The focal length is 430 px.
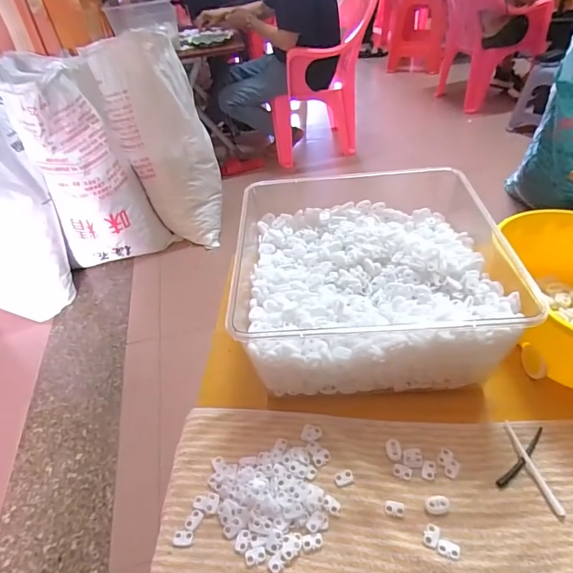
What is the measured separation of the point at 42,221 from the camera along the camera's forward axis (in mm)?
1385

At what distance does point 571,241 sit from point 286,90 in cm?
156.3

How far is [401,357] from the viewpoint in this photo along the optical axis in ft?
1.42

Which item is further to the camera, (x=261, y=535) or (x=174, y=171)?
(x=174, y=171)

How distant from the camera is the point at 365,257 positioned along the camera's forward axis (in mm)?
546

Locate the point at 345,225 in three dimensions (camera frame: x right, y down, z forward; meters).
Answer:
(0.083, -0.085, 0.597)

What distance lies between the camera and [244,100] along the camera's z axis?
1889 mm

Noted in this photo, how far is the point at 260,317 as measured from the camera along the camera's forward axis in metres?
0.47

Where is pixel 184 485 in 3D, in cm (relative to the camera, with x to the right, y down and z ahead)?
(-10.5, 20.5, 43.9)

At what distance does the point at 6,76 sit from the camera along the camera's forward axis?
4.439 feet

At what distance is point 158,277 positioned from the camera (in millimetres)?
1534

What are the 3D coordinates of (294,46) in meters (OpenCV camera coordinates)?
(0.034, -1.014, 1.801)

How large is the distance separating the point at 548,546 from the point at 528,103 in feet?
7.26

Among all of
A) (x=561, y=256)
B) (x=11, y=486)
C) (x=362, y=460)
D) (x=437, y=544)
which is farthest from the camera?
(x=11, y=486)

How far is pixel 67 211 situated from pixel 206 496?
4.162ft

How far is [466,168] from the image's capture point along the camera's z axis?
5.887 feet

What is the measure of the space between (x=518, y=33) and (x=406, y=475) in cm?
248.8

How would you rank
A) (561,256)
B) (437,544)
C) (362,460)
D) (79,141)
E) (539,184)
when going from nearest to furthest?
(437,544) → (362,460) → (561,256) → (79,141) → (539,184)

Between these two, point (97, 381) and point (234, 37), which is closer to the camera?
point (97, 381)

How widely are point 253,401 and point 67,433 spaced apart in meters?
0.77

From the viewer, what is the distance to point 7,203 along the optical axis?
1303 mm

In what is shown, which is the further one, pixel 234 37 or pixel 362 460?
pixel 234 37

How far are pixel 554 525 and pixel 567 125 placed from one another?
1.25 meters
